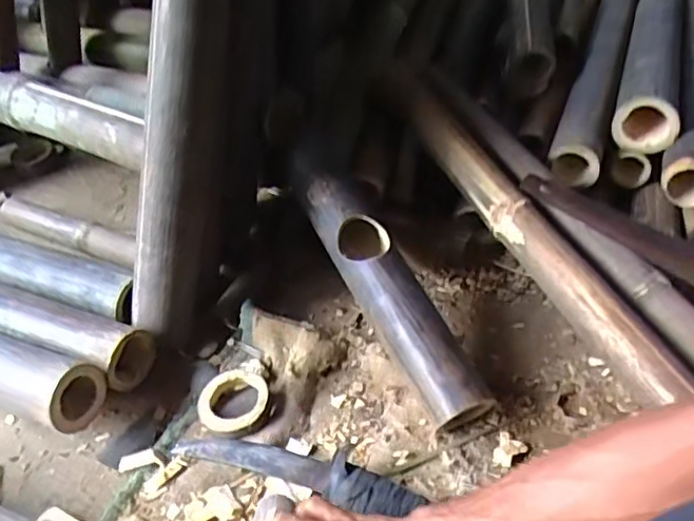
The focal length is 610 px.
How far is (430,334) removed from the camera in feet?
2.078

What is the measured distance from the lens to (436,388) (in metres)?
0.607

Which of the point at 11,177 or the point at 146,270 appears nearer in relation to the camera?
the point at 146,270

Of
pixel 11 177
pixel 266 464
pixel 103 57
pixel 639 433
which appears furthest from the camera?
pixel 11 177

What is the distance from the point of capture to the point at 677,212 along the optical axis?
2.509 ft

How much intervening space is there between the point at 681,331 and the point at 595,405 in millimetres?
116

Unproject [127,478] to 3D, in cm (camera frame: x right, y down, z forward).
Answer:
(-22.2, 22.0, 61.5)

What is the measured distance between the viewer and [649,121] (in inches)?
30.71

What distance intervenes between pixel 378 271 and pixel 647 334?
280 millimetres

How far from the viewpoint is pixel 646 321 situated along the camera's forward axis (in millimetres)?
639

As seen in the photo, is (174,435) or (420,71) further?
(420,71)

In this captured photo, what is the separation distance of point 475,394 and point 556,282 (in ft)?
0.557

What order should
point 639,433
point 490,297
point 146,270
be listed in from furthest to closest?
point 490,297
point 146,270
point 639,433

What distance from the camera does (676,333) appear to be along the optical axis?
2.057 feet

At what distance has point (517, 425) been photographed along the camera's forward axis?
2.092 ft

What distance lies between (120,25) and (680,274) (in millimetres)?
885

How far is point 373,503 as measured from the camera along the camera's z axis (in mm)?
559

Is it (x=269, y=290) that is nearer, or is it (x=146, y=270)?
(x=146, y=270)

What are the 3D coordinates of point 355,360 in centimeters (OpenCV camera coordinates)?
(1.1, 11.8, 72.0)

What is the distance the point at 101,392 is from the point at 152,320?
0.100 metres

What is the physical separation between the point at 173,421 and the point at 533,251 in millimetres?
445

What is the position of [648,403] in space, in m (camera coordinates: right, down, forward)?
(0.297, 0.141, 0.602)

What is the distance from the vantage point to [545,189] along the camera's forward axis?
728 mm
